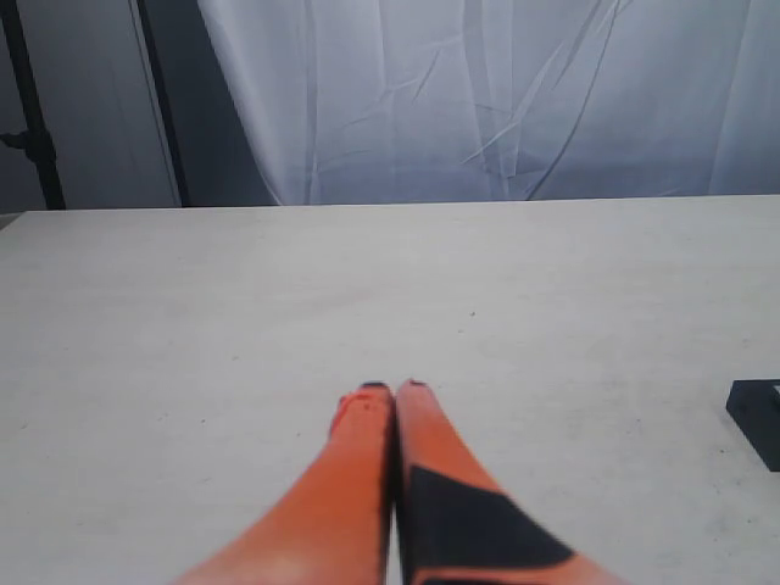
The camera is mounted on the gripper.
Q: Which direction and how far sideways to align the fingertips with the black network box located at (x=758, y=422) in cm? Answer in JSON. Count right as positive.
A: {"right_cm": 22.0}
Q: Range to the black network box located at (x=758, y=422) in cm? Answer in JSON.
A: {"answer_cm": 36.4}
